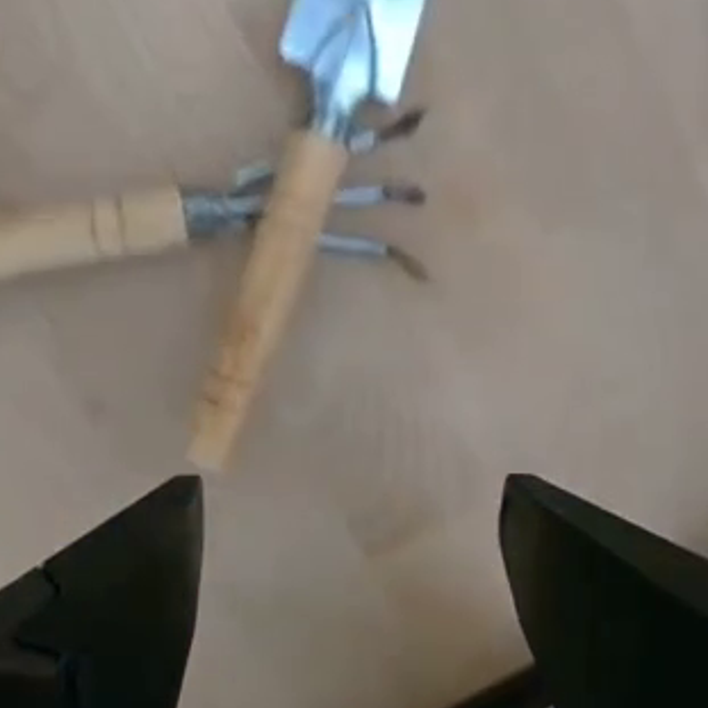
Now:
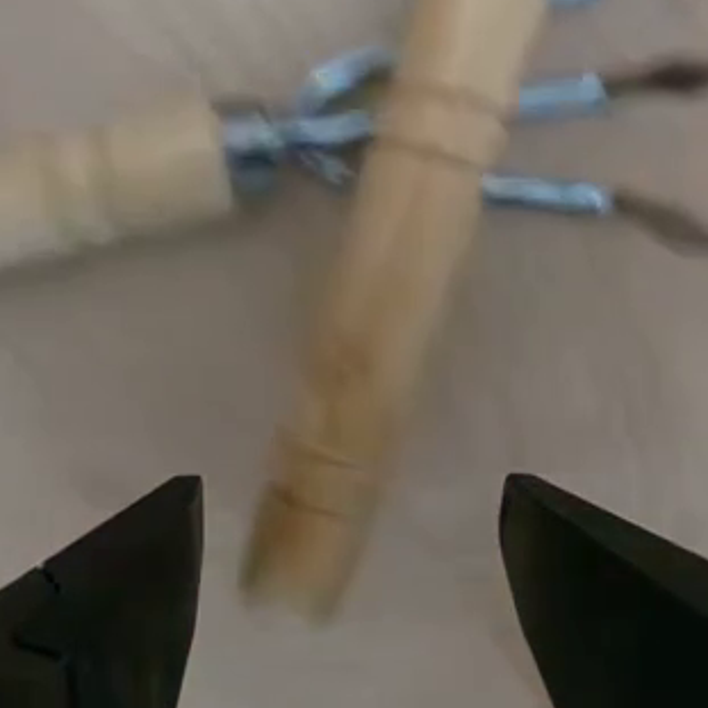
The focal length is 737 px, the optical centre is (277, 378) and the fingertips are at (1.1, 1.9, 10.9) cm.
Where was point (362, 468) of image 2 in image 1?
[251, 385]
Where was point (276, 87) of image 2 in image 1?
[213, 180]
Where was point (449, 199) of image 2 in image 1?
[299, 247]
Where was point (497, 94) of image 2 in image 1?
[323, 198]
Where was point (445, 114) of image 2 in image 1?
[295, 207]
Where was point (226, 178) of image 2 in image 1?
[185, 229]
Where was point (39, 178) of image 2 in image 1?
[88, 223]
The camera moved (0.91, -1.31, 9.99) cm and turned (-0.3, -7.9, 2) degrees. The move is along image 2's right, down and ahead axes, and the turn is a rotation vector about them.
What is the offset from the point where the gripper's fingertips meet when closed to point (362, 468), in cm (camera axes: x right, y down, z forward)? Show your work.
In image 1: (251, 385)
Lens distortion: small
With the camera's turn undone = (251, 385) rotated by (0.3, 7.9, -2) degrees = (353, 380)
Disparity in y = 380 - 468 = -88 px
Pixels from centre = 380 - 378 = 2 px
Depth = (focal length * move down - pixels from centre * move ahead) / disparity = (737 * (-1.31) - 2 * 9.99) / (-88) = (-965.47 - 19.98) / (-88) = -985.45 / (-88) = 11.2 cm
Right of the camera = (x - centre x) * depth / focal length = (362 - 277) * 11.2 / 737 = 1.3 cm
Down from the camera = (y - centre y) * depth / focal length = (468 - 378) * 11.2 / 737 = 1.4 cm
Offset = (right, down, depth) - fingertips = (1.3, 1.4, 11.2) - (1.1, 1.9, 10.9) = (0.2, -0.5, 0.3) cm
If I closed now, would that point be between the fingertips? yes
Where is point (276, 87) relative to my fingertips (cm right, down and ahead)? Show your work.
In image 1: (213, 180)
Lens distortion: small
With the camera's turn undone = (213, 180) rotated by (0.3, 7.9, -2) degrees = (308, 177)
Disparity in y = 177 - 87 = 90 px
Pixels from centre = 177 - 378 = -201 px
Depth = (focal length * move down - pixels from centre * move ahead) / disparity = (737 * (-1.31) - (-201) * 9.99) / 90 = (-965.47 - (-2007.99)) / 90 = 1042.52 / 90 = 11.6 cm
Right of the camera = (x - centre x) * depth / focal length = (276 - 277) * 11.6 / 737 = 0.0 cm
Down from the camera = (y - centre y) * depth / focal length = (87 - 378) * 11.6 / 737 = -4.6 cm
Offset = (right, down, depth) - fingertips = (0.0, -4.6, 11.6) - (1.1, 1.9, 10.9) = (-1.1, -6.5, 0.7) cm
If I closed now, would that point be between the fingertips? no
